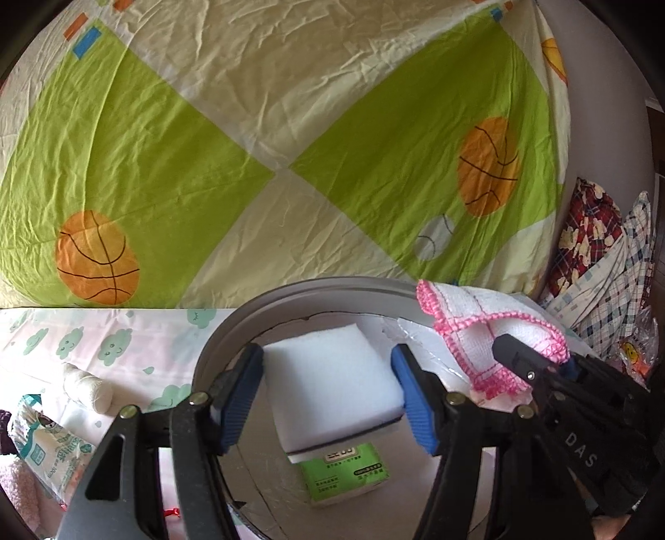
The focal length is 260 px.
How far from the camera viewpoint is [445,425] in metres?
0.065

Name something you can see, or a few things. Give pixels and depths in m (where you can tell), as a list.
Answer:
- wet-wipe pack (50, 452)
- white rolled cloth (87, 386)
- round grey basin (232, 324): 0.199 m
- green tissue pack (347, 473): 0.119 m
- white foam sponge (328, 365): 0.114 m

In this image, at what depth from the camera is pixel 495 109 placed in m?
0.245

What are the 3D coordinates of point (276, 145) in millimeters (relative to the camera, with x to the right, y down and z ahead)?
(-49, -139, 224)

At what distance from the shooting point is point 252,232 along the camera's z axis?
28.2cm

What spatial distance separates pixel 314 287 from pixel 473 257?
27.3 cm

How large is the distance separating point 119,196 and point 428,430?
1.039 ft

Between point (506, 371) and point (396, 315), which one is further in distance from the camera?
point (396, 315)

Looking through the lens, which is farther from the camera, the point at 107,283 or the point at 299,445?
the point at 107,283

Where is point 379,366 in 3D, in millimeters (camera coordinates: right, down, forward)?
(25, 38, 110)

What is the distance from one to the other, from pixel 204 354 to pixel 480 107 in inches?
17.24

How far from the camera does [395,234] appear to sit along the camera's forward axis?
325 mm

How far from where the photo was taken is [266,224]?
11.04 inches

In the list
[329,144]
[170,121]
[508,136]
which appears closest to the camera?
[170,121]

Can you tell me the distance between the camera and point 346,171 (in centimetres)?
27.0

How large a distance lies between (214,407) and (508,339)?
0.159 metres

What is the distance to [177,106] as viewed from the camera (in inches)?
6.67

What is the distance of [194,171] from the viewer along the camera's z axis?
0.213 metres
